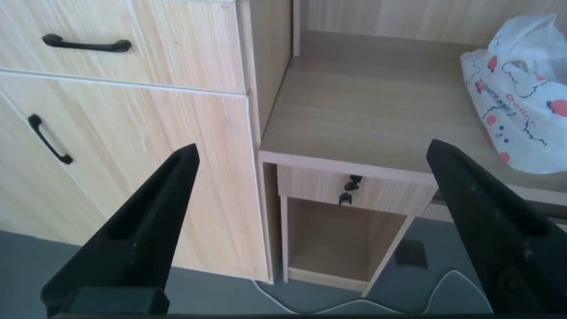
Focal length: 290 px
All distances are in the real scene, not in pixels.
<question>How much is the distance from the point at (411, 116) to the point at (334, 211)?</question>
<answer>About 54.2cm</answer>
<question>Find the distance between the point at (214, 55) and the point at (507, 227).</question>
<answer>About 35.1cm</answer>
<question>what is distance of the point at (334, 211) to the camera</question>
<answer>About 99.7cm</answer>
<question>Using depth, how far is the point at (413, 25) from the point at (561, 135)?</question>
<answer>About 40.9cm</answer>
